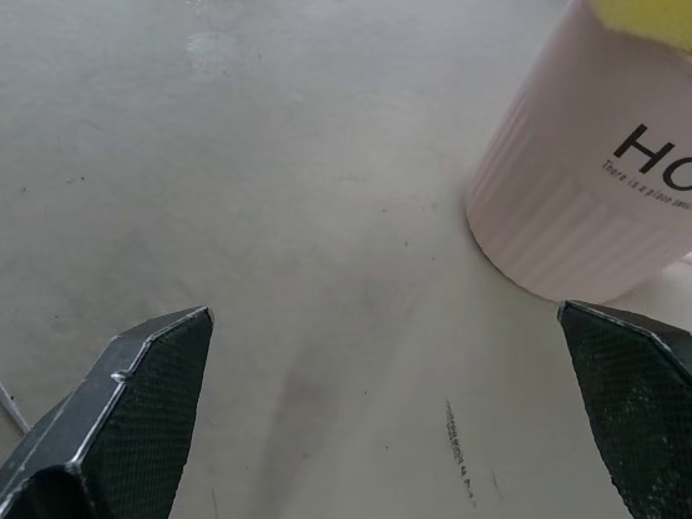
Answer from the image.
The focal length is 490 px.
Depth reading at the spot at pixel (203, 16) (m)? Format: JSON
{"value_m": 0.213}
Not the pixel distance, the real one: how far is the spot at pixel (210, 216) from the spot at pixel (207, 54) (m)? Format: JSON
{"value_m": 0.082}
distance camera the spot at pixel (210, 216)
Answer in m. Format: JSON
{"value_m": 0.162}
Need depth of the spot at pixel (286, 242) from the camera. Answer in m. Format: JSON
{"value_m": 0.161}
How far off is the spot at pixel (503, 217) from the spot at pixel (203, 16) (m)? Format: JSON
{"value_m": 0.155}
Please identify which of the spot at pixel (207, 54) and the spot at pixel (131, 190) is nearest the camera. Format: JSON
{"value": "spot at pixel (131, 190)"}
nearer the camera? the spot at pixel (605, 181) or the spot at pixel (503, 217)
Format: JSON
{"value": "spot at pixel (605, 181)"}
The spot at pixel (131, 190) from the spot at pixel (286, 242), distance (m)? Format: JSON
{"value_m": 0.055}
